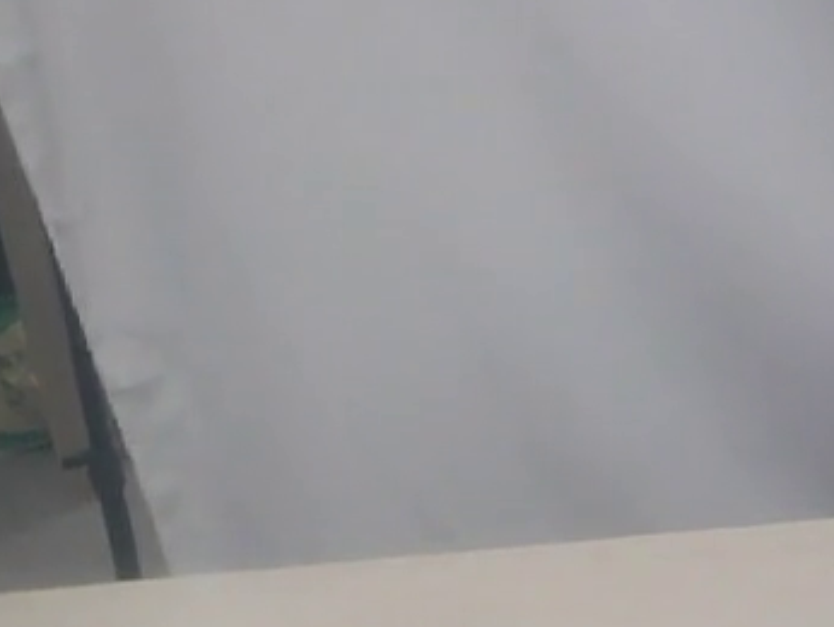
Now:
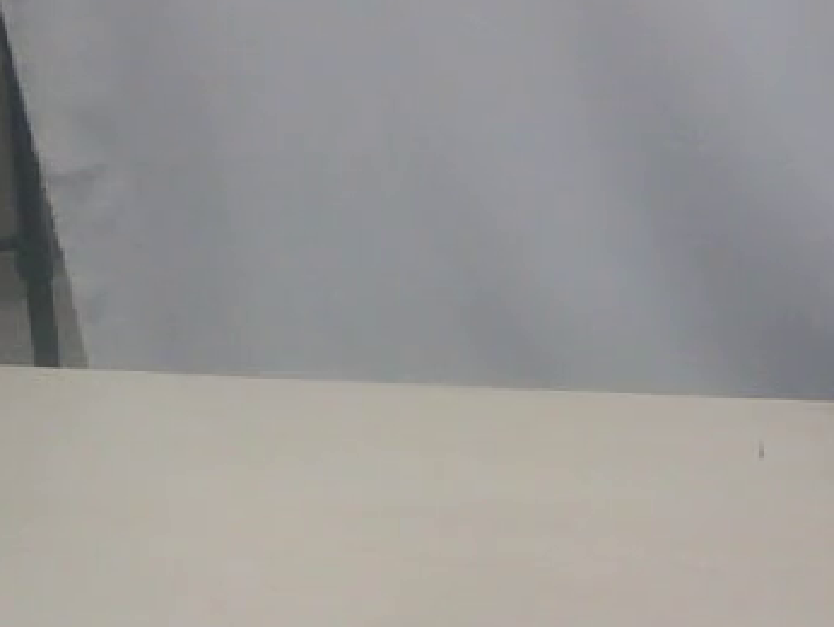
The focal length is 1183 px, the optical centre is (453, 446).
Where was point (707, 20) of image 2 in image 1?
[718, 156]
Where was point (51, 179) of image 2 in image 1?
[115, 393]
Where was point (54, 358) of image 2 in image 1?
[133, 561]
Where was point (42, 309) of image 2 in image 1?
[117, 516]
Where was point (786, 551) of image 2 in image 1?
out of view
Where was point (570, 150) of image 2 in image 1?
[604, 296]
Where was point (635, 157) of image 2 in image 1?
[669, 294]
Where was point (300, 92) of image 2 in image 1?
[338, 280]
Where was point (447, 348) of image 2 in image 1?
[511, 502]
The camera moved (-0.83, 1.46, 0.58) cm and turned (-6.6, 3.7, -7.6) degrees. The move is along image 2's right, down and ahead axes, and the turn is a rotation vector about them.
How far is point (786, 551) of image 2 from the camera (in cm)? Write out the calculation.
In image 1: out of view, so can't triangulate
Depth: about 54.0 cm
